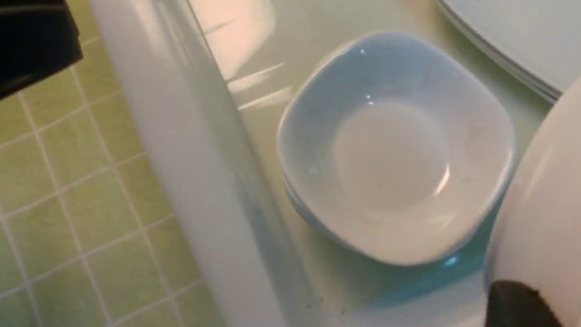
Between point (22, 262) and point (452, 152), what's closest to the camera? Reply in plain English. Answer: I'd say point (452, 152).
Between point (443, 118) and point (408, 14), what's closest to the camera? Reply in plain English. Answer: I'd say point (443, 118).
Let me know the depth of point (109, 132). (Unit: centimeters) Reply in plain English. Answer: It's 40.1 cm away.
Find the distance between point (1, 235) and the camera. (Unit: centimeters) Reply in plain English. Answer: About 38.4 cm.
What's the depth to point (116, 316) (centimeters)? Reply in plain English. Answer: Around 36.2 cm.
